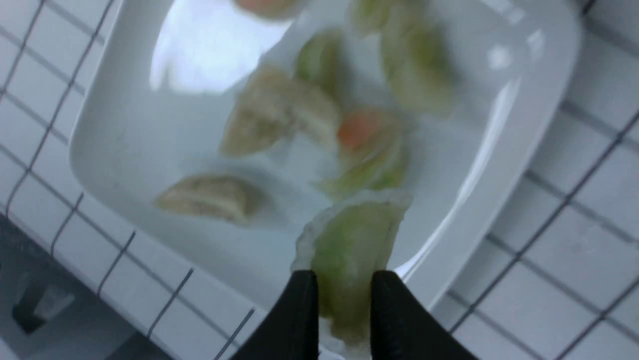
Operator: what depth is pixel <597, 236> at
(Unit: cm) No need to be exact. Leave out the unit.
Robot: 22
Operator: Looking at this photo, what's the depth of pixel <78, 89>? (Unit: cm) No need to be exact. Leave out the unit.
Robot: 31
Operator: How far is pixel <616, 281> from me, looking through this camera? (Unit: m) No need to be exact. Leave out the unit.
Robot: 0.22
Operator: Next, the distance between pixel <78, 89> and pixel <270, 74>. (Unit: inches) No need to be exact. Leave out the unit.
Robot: 6
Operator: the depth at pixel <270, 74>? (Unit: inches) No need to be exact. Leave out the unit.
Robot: 9
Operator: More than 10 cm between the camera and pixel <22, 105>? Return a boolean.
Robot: true
